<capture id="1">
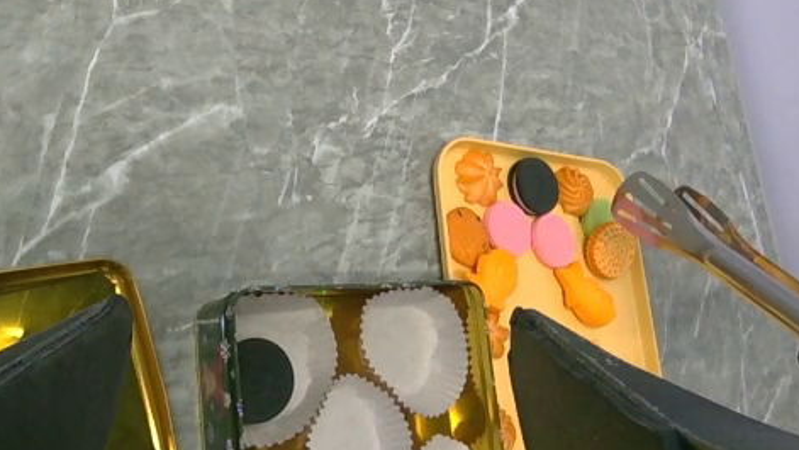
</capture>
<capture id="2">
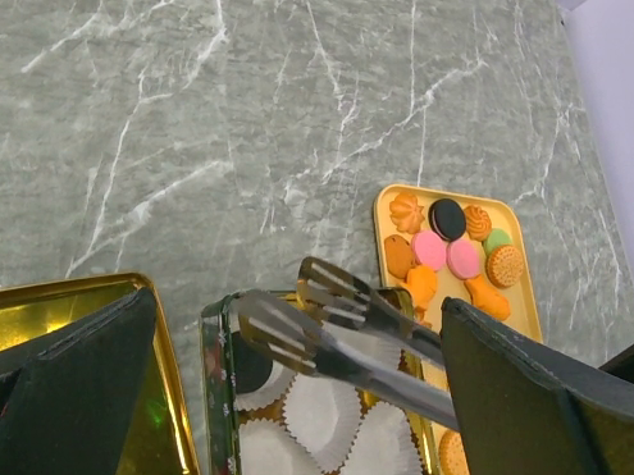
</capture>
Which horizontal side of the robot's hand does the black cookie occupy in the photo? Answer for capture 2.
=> Right.
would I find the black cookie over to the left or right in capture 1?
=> Left.
